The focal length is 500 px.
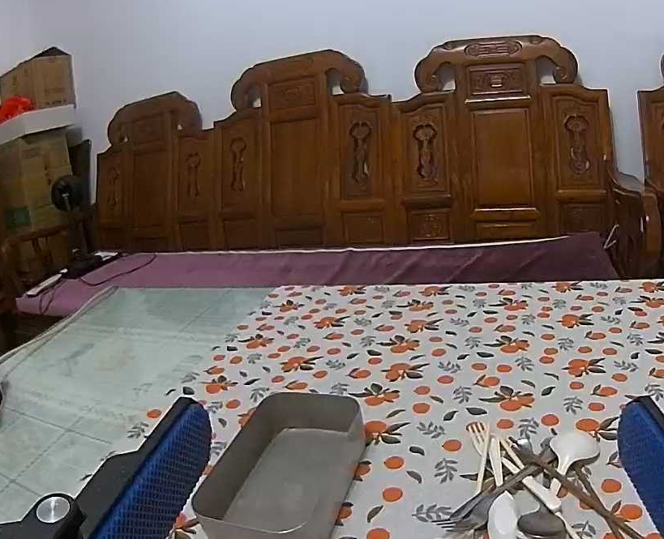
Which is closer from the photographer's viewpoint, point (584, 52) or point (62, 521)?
point (62, 521)

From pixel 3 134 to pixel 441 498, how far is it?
2.298 m

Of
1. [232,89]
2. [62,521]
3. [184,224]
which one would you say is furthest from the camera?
[184,224]

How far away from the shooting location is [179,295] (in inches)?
45.00

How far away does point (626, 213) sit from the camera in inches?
41.92

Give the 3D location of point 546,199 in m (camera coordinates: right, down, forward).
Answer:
(0.652, -0.216, 1.424)

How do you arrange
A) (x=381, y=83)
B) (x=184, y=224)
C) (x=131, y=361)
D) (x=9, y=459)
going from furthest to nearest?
1. (x=184, y=224)
2. (x=381, y=83)
3. (x=131, y=361)
4. (x=9, y=459)

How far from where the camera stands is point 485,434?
20.59 inches

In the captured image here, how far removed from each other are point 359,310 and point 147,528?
82.3 centimetres

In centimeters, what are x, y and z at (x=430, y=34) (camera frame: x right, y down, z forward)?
(30.5, -77.9, 150.0)

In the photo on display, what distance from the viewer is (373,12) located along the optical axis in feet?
5.072

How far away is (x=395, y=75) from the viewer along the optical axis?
5.212ft

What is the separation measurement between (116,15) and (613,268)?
7.345 feet

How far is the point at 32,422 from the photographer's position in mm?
688

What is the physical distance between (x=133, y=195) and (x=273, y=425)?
1752 mm

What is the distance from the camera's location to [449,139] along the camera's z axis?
60.15 inches

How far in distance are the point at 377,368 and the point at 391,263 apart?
758mm

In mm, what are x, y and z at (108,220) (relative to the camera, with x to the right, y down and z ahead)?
(-1040, -220, 2136)

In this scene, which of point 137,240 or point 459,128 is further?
point 137,240

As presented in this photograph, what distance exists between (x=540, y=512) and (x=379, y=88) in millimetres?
1495

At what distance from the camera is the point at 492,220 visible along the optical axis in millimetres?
1494

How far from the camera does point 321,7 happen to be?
5.266 feet

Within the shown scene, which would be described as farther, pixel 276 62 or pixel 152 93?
pixel 152 93
